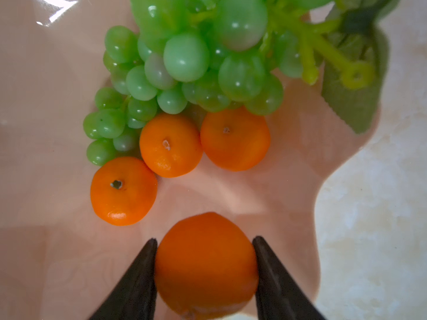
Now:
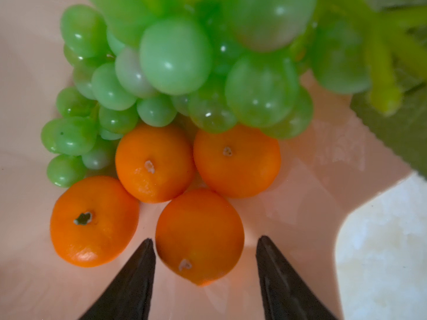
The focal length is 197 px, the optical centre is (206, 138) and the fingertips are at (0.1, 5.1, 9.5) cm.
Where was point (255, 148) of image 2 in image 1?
[247, 126]
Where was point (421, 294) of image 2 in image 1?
[414, 275]
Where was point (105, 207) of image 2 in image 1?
[132, 177]
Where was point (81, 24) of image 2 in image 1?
[119, 39]
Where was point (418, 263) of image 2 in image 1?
[409, 244]
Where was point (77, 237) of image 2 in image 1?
[111, 199]
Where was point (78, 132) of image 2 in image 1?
[112, 120]
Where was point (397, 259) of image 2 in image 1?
[389, 240]
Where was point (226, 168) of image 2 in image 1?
[225, 144]
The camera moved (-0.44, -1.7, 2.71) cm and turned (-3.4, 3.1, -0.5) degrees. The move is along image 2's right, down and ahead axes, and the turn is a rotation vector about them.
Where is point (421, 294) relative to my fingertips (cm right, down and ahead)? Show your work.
In image 1: (414, 275)
Lens distortion: small
Without the rotation = (414, 275) rotated by (3.4, -3.1, 0.5) degrees = (385, 254)
Parallax in y = 254 - 294 = -40 px
Pixels from centre = 254 - 138 = 116 px
Depth = (focal length * move down - pixels from centre * move ahead) / parallax = (197 * (-1.7) - 116 * 2.71) / (-40) = (-334.9 - 314.36) / (-40) = -649.26 / (-40) = 16.2 cm
Right of the camera ~ 17.7 cm
Down from the camera ~ 12.0 cm
Offset = (right, down, depth) - fingertips = (17.7, 12.0, 16.2) - (0.1, 5.1, 9.5) = (17.6, 6.9, 6.7) cm
Would the fingertips close on that exact spot? no
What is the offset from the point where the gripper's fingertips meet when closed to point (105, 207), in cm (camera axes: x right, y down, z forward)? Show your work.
In image 1: (132, 177)
Lens distortion: small
Without the rotation = (132, 177) rotated by (3.4, -3.1, 0.5) degrees = (120, 165)
Parallax in y = 165 - 207 = -42 px
Pixels from centre = 165 - 138 = 27 px
Depth = (focal length * move down - pixels from centre * move ahead) / parallax = (197 * (-1.7) - 27 * 2.71) / (-42) = (-334.9 - 73.17) / (-42) = -408.07 / (-42) = 9.7 cm
Right of the camera ~ -5.0 cm
Down from the camera ~ 3.2 cm
Offset = (right, down, depth) - fingertips = (-5.0, 3.2, 9.7) - (0.1, 5.1, 9.5) = (-5.1, -1.9, 0.2) cm
Would the fingertips close on that exact spot? no
